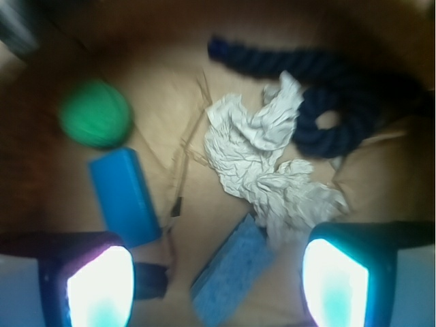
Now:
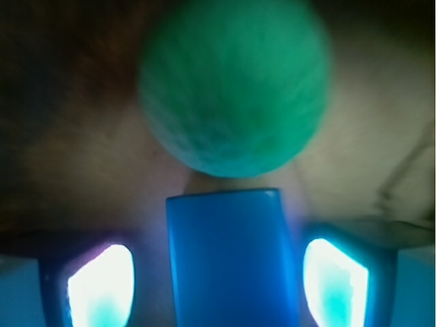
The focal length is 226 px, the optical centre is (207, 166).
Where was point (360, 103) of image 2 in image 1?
[149, 101]
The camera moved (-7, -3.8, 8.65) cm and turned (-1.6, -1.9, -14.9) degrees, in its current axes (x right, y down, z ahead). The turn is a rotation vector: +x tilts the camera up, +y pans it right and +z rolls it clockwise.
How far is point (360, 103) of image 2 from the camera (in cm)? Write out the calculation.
Same point in image 1: (149, 101)
Lens distortion: too large to triangulate
Estimated depth: about 6.8 cm
